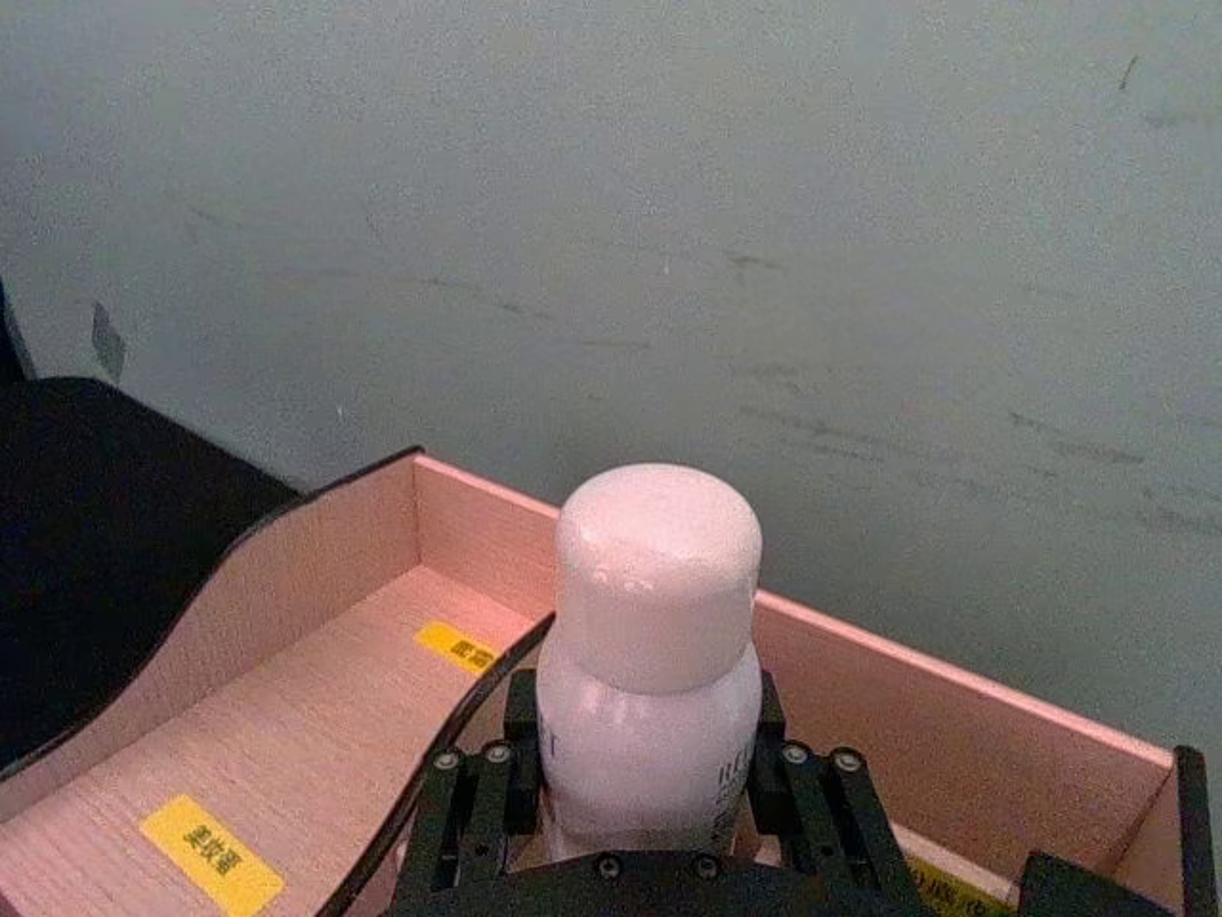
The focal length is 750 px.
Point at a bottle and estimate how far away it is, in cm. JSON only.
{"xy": [650, 652], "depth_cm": 11.4}
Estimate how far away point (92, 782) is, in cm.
22.7
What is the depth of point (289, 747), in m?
0.243
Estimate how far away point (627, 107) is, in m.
0.293
